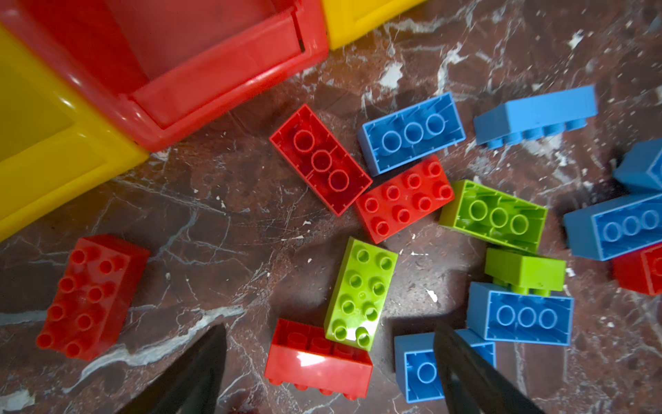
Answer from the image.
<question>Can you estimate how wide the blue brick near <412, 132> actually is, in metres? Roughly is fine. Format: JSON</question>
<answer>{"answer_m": 0.03}</answer>
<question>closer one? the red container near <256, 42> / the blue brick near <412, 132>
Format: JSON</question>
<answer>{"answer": "red container"}</answer>
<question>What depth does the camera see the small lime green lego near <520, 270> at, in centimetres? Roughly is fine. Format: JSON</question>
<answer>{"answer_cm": 15}</answer>
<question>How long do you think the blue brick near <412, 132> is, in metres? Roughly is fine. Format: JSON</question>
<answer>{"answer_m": 0.07}</answer>
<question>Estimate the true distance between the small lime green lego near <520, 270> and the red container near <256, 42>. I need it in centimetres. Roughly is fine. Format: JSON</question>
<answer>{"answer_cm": 21}</answer>
